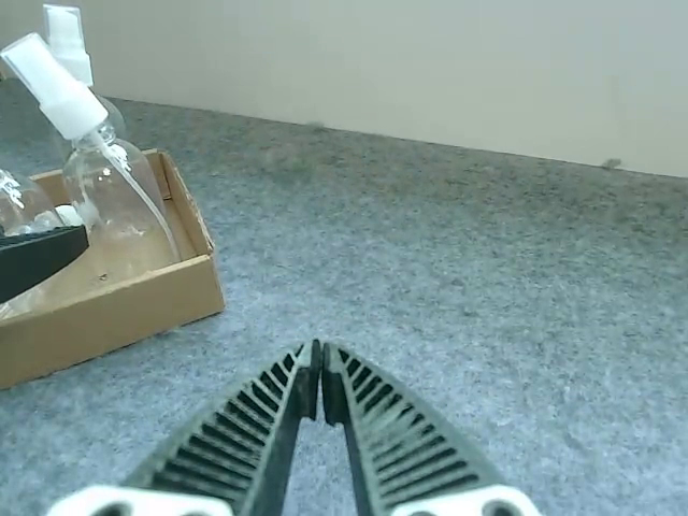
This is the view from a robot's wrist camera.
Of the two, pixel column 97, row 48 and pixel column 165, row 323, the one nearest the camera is pixel column 165, row 323.
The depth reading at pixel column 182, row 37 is 48.3 cm.
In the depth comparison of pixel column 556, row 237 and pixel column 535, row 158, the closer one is pixel column 556, row 237.
